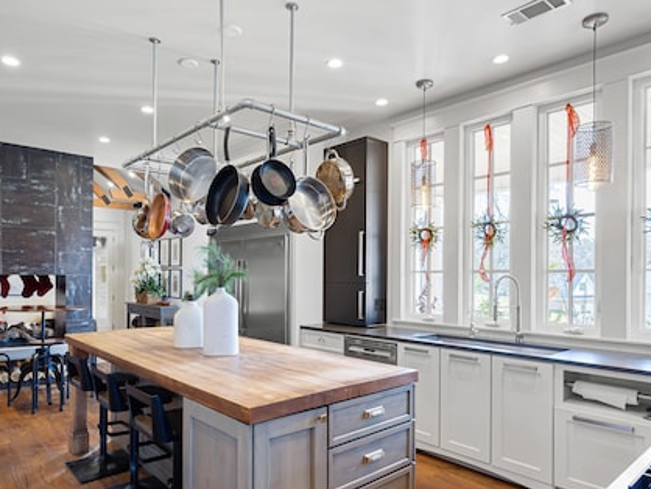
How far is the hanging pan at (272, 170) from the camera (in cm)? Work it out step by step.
Edges: (268, 130), (294, 192)
Physical span ~ 33.4 cm
Span in pixels = sqrt((294 - 268)**2 + (192 - 130)**2) = 67 px
Focal length ~ 490 px
Depth = focal length * physical span / span in pixels = 490 * 33.4 / 67 = 244.3 cm
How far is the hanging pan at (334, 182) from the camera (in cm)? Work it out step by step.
Edges: (329, 149), (339, 210)
Physical span ~ 37.5 cm
Span in pixels = sqrt((339 - 329)**2 + (210 - 149)**2) = 62 px
Depth = focal length * physical span / span in pixels = 490 * 37.5 / 62 = 296.4 cm
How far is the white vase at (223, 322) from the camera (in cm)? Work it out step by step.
Edges: (221, 287), (220, 356)
Physical span ~ 37.7 cm
Span in pixels = sqrt((221 - 220)**2 + (356 - 287)**2) = 69 px
Depth = focal length * physical span / span in pixels = 490 * 37.7 / 69 = 267.7 cm
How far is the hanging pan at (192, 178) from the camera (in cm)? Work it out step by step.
Edges: (204, 147), (179, 200)
Physical span ~ 35.3 cm
Span in pixels = sqrt((204 - 179)**2 + (200 - 147)**2) = 59 px
Depth = focal length * physical span / span in pixels = 490 * 35.3 / 59 = 293.2 cm
